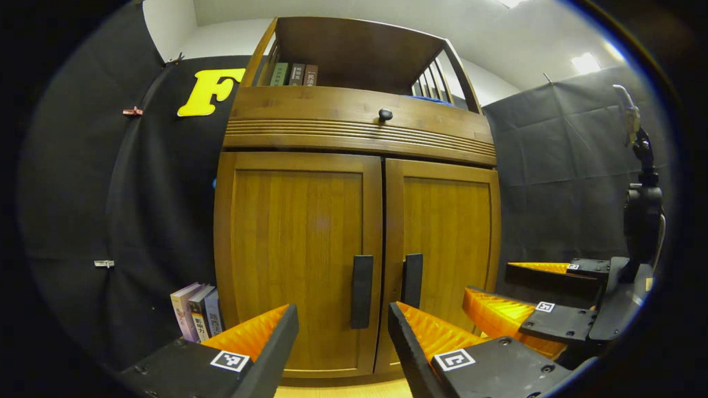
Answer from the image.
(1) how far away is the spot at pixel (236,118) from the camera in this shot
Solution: Looks like 33.2 cm.
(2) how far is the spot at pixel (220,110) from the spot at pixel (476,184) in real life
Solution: Roughly 94.5 cm in a straight line.
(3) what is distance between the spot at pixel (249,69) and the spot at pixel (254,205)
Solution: approx 35.5 cm
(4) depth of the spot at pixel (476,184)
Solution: It's roughly 41.3 cm from the lens.
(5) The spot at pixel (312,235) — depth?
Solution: Depth: 34.0 cm.
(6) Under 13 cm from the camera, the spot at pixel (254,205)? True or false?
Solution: False
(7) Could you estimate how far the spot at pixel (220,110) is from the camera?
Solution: I'd estimate 72.1 cm.
